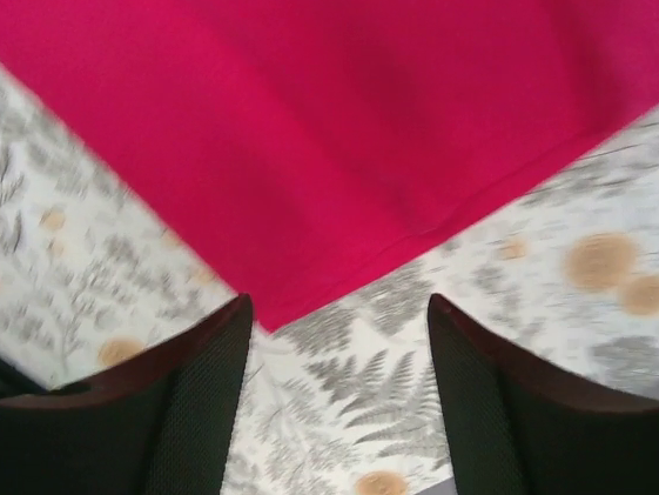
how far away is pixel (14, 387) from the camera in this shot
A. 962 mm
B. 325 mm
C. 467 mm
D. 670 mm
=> B. 325 mm
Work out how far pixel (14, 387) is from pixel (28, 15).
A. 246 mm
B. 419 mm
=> A. 246 mm
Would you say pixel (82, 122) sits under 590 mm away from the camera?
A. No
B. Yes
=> B. Yes
